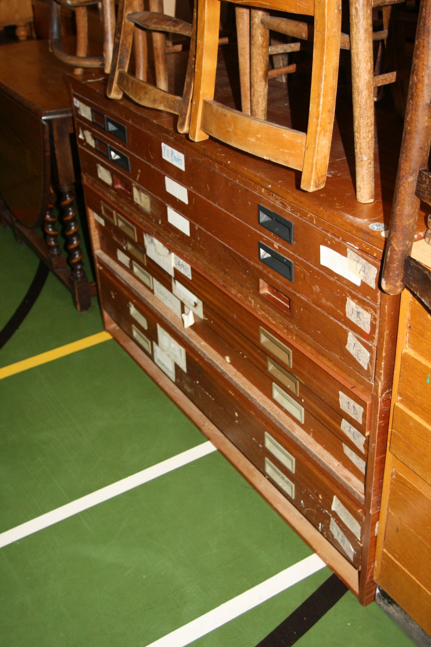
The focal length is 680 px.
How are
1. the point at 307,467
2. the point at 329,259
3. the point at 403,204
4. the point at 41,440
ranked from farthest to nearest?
the point at 41,440 → the point at 307,467 → the point at 329,259 → the point at 403,204

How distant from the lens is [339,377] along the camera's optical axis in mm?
1836

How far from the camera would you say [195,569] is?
2.33 metres

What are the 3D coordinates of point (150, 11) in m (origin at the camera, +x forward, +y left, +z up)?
(2.38, 0.23, 1.10)

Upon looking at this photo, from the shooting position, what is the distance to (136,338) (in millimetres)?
3183

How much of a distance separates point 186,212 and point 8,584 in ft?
4.61

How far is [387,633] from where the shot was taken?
2120 mm

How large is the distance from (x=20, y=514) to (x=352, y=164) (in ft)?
5.77

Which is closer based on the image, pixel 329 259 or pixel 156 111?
pixel 329 259

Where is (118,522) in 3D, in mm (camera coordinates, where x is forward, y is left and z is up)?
(2510, 359, -735)

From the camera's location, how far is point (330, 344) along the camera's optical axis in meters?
1.83

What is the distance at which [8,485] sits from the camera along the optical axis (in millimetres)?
2693

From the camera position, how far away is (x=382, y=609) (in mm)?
2188

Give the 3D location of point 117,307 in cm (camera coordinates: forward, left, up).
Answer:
(326, 47, 8)

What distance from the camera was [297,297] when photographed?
188cm

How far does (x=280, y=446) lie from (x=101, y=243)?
58.4 inches

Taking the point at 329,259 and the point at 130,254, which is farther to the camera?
the point at 130,254

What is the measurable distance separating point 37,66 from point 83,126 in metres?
1.26

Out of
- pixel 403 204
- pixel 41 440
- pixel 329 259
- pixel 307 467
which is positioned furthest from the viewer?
pixel 41 440

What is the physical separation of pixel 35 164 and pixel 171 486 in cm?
175

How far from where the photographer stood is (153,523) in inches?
98.4

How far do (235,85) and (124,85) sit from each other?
0.44 meters

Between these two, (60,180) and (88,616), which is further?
(60,180)
